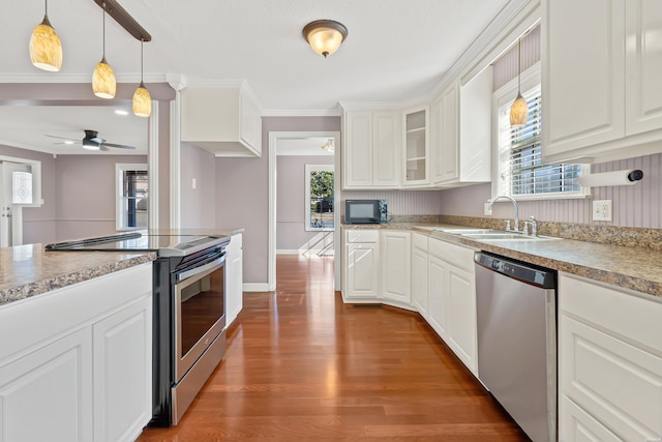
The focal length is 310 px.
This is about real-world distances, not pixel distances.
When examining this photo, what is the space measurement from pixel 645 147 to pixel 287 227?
6753 mm

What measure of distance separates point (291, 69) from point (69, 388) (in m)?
2.77

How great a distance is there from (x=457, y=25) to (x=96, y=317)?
270 cm

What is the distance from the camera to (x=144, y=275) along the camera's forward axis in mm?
1378

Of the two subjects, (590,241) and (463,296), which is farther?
(463,296)

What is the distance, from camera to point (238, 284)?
2877 millimetres

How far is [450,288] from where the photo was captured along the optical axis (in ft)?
7.39

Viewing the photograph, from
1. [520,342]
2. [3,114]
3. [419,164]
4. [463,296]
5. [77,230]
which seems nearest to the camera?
[520,342]

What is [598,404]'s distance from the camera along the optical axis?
3.34 ft

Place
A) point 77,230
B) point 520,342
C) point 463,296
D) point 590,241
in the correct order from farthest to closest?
point 77,230 → point 463,296 → point 590,241 → point 520,342

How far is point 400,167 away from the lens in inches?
145

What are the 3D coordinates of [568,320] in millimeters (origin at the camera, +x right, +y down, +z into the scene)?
(891, 373, 1151)

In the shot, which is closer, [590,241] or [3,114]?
[590,241]

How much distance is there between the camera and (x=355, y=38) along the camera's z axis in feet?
7.77

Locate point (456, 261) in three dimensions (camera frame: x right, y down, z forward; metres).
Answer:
(0.87, 0.28, 2.12)

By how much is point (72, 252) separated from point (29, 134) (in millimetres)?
6157

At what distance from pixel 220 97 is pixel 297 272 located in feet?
10.2

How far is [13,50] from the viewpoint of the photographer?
2.51 meters

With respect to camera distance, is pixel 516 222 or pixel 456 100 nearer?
pixel 516 222

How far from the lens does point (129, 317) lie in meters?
1.28

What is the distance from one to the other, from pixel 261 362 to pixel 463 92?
2.80 metres

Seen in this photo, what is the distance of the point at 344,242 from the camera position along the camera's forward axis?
11.5 feet

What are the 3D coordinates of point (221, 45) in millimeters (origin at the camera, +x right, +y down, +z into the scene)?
(-880, -1418, 2473)
